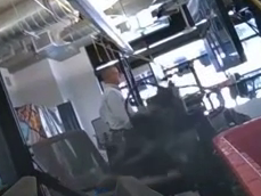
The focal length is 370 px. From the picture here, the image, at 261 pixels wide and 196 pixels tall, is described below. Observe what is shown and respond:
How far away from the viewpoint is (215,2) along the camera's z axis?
1.104 metres

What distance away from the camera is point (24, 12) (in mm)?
4312

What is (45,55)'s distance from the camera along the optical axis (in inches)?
201.67

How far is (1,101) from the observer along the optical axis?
750 millimetres

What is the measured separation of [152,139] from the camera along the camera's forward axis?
2.336 feet

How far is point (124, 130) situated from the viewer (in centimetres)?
73.1

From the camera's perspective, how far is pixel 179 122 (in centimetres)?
73.9
